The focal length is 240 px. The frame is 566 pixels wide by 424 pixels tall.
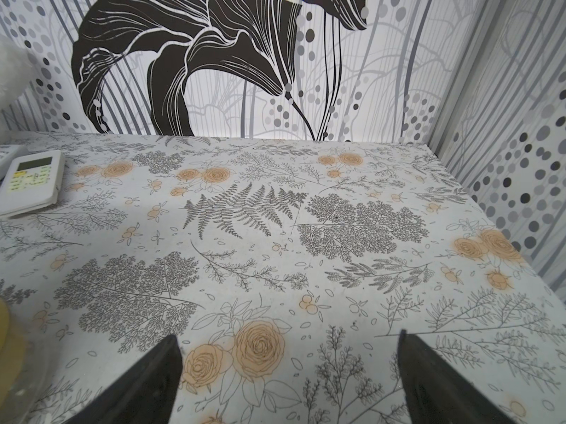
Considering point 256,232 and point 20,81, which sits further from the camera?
point 20,81

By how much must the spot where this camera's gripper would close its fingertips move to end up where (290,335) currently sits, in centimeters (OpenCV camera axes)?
(0.2, 4.0, 9.2)

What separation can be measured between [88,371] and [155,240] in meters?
0.115

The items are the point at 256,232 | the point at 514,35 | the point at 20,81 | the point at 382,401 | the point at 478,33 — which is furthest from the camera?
the point at 20,81

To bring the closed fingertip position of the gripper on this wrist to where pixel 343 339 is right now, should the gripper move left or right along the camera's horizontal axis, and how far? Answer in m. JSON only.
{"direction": "right", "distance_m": 0.044}

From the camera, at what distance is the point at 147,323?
195 mm

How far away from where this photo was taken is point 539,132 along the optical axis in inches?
10.95

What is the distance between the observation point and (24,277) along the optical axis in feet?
0.741

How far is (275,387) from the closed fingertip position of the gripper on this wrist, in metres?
0.092

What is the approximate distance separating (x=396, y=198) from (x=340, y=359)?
0.213 m

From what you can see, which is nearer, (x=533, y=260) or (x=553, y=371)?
(x=553, y=371)

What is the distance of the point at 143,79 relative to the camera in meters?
0.425

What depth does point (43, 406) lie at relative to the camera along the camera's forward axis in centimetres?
15.7

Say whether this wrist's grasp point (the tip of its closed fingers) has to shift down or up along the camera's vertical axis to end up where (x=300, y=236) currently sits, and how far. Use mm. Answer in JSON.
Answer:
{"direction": "up", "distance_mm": 25}

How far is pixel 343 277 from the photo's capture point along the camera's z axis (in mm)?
226

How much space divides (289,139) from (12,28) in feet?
1.533

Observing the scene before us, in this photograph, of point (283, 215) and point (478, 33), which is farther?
point (478, 33)

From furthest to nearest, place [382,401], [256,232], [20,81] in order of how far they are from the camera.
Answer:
[20,81] > [256,232] > [382,401]

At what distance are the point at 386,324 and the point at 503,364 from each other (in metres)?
0.084

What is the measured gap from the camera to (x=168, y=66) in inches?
16.22

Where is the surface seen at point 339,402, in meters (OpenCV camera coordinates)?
(0.038, 0.118, 0.156)

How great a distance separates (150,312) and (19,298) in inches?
4.55

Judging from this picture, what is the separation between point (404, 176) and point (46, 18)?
595 mm

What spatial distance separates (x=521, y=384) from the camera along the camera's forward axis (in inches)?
6.40

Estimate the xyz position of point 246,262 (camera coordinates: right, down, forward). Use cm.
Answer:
(-3.6, 4.7, 23.8)

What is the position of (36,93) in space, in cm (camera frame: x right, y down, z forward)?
(-44.5, -20.1, 44.7)

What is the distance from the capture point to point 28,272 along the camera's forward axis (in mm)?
230
